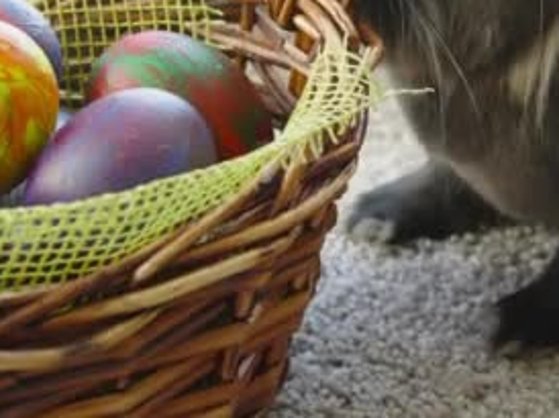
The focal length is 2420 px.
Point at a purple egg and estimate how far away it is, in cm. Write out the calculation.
Pixel: (121, 147)
Endpoints: (27, 180), (202, 121)
Size in the image = √((202 − 27)² + (180 − 121)²) = 185 px
True size ≈ 5.0 cm
Depth = focal length × true size ÷ size in the image = 2420 × 5.0 ÷ 185 = 65.4 cm
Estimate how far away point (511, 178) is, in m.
0.772
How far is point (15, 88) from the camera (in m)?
0.671
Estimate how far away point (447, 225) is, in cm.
85.3
